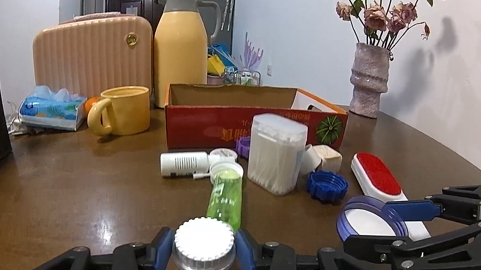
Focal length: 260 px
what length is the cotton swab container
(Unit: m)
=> 0.089
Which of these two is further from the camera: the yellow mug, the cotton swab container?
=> yellow mug
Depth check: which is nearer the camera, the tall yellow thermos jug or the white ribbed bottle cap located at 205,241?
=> white ribbed bottle cap
